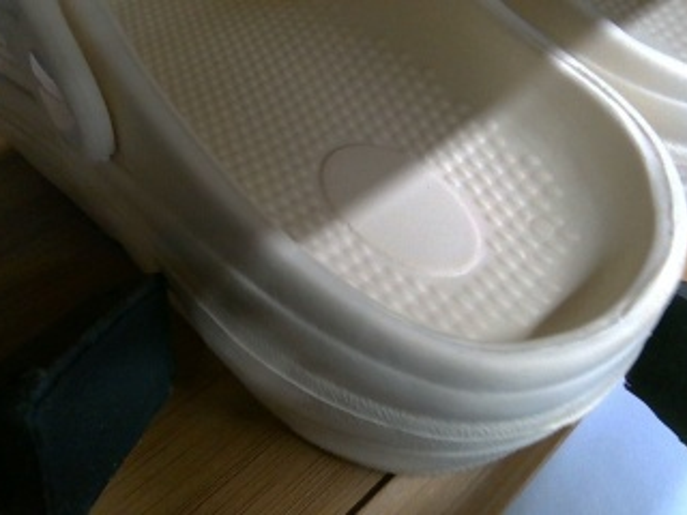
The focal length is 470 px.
Query: Point (353, 56) or point (342, 415), which one's closer?
Result: Point (342, 415), I think.
Query: How far away does point (273, 318) sit from the point where this was shot? (in m)
Result: It's roughly 0.063 meters from the lens.
Query: Point (325, 477) — depth? (in m)
Result: Its depth is about 0.103 meters.
Query: How far from the camera would you say point (237, 466) is? (in m)
Result: It's roughly 0.104 meters from the lens.
Query: what is distance of point (305, 342) to the camera
(in m)
Result: It's 0.062 meters away.
Query: Can you tell how far point (677, 305) is from the camera? (in m)
Result: Point (677, 305) sits about 0.072 meters away.
